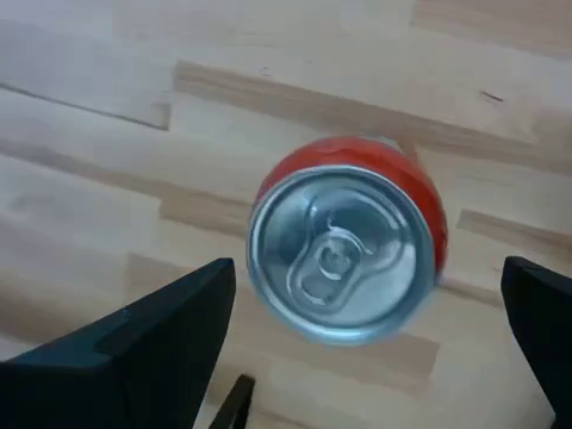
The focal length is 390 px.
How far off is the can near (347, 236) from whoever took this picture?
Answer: approx. 106 millimeters
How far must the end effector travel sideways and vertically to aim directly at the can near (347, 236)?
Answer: left by 7 millimeters, then up by 13 millimeters
